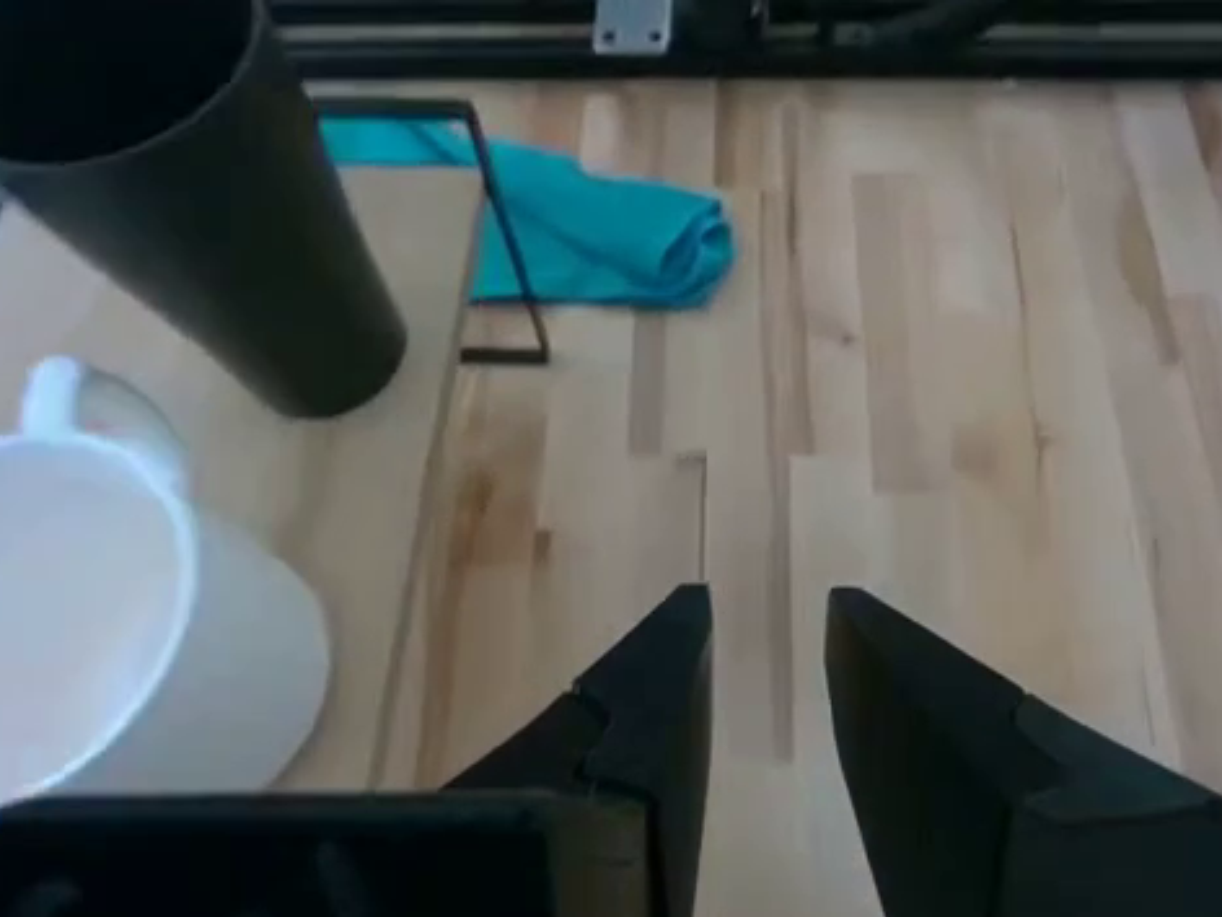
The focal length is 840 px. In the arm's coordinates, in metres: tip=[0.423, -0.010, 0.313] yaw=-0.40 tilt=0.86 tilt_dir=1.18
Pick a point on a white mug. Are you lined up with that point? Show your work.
White mug: pixel (97, 643)
Spot straight below the gripper: (732, 850)
Error right in the picture ≈ -0.169 m
Error up in the picture ≈ 0.032 m
Picture right, in the arm's axes = (cos(yaw), sin(yaw)) = (cos(-0.40), sin(-0.40)) = (0.921, -0.389)
Picture up, in the arm's axes = (-sin(yaw), cos(yaw)) = (0.389, 0.921)
Move = error right · picture right + error up · picture up = -0.169 · (0.921, -0.389) + 0.032 · (0.389, 0.921) = (-0.143, 0.095) m
Goal = tip + move = (0.423, -0.010) + (-0.143, 0.095) = (0.280, 0.085) m
Length of the move = √((-0.143)² + 0.095²) = 0.172 m
Lined up (within 0.02 m)? 0.172 ≥ 0.02, so no
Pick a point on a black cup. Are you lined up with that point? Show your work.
Black cup: pixel (125, 104)
Spot straight below the gripper: (732, 850)
Error right in the picture ≈ -0.170 m
Error up in the picture ≈ 0.168 m
Picture right, in the arm's axes = (cos(yaw), sin(yaw)) = (cos(-0.40), sin(-0.40)) = (0.921, -0.389)
Picture up, in the arm's axes = (-sin(yaw), cos(yaw)) = (0.389, 0.921)
Move = error right · picture right + error up · picture up = -0.170 · (0.921, -0.389) + 0.168 · (0.389, 0.921) = (-0.091, 0.221) m
Goal = tip + move = (0.423, -0.010) + (-0.091, 0.221) = (0.332, 0.211) m
Length of the move = √((-0.091)² + 0.221²) = 0.239 m
Lined up (within 0.02 m)? 0.239 ≥ 0.02, so no
